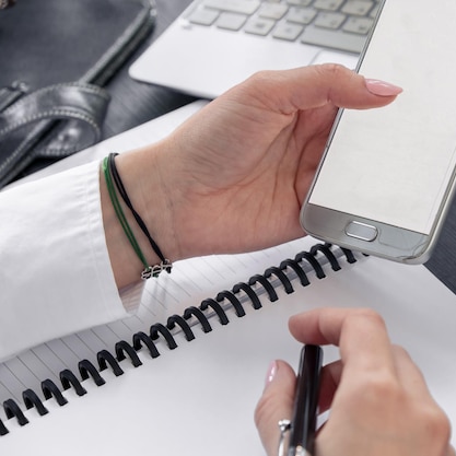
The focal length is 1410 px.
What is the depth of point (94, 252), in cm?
64.0
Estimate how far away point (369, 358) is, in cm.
52.9
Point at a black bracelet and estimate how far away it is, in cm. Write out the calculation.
Location: (139, 220)
Opposite edges: (109, 154), (166, 271)
Span in the image = sqrt((166 - 109)**2 + (271 - 154)**2) = 130 px
Actual span ~ 6.1 cm
Depth = focal length * actual span / span in the image = 1410 * 6.1 / 130 = 66.2 cm
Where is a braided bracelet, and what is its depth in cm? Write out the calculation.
Location: (124, 222)
Opposite edges: (104, 160), (158, 276)
Span in the image = sqrt((158 - 104)**2 + (276 - 160)**2) = 128 px
Actual span ~ 6.0 cm
Depth = focal length * actual span / span in the image = 1410 * 6.0 / 128 = 66.1 cm
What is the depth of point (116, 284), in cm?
64.6
